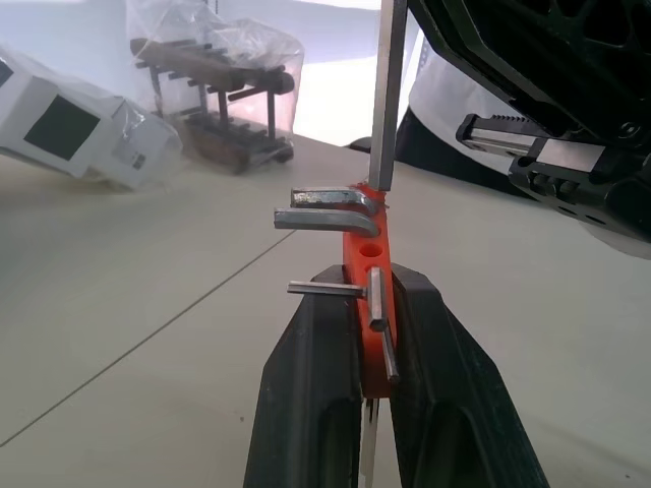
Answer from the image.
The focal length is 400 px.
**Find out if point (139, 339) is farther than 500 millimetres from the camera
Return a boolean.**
False

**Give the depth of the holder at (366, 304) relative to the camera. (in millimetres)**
Somewhere near 76 millimetres.

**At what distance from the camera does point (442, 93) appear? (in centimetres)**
Somewhere near 58.4 centimetres.

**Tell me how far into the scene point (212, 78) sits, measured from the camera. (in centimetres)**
I'd say 44.3 centimetres.

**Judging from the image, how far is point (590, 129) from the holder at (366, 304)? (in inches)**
They're about 2.5 inches apart.

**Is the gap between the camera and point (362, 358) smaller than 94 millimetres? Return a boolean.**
True

